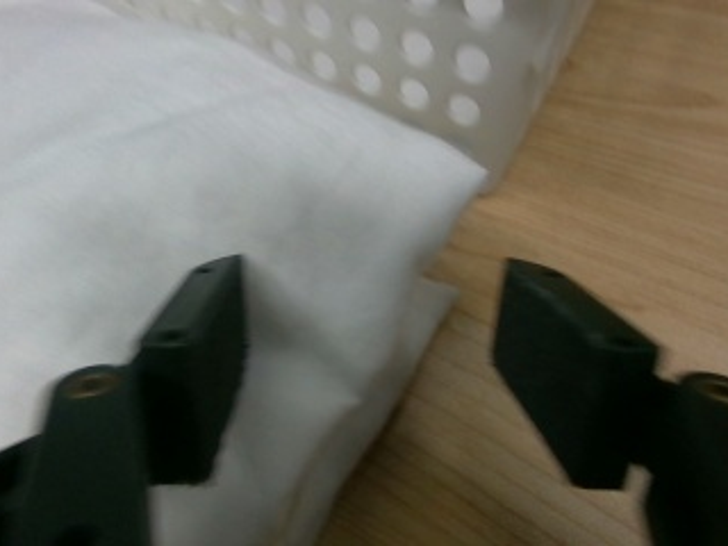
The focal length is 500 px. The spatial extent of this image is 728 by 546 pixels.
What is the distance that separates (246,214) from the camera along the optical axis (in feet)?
0.314

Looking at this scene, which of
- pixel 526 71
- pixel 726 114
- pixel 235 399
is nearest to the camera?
pixel 235 399

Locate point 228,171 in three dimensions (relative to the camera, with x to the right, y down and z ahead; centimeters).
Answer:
(-2.8, -2.1, 9.9)

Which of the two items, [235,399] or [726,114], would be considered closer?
[235,399]

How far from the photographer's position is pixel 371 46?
0.139 meters

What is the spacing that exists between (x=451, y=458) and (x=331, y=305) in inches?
2.57

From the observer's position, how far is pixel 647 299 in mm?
151

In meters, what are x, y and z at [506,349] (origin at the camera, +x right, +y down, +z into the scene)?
(0.028, 0.015, 0.100)

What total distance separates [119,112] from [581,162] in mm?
148

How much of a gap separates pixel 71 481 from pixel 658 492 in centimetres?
7.1

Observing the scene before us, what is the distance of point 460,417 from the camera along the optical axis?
0.449 ft

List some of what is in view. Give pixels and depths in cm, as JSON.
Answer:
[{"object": "basket", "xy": [433, 67], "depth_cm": 13.3}, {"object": "cloth", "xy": [67, 169], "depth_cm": 10.9}]

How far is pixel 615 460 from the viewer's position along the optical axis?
0.251 feet

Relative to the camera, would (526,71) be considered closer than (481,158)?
Yes

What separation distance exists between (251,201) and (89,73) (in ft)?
0.255

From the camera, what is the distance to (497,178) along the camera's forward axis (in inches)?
6.54

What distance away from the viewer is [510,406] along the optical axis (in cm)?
13.8

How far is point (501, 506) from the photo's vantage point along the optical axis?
0.127 metres
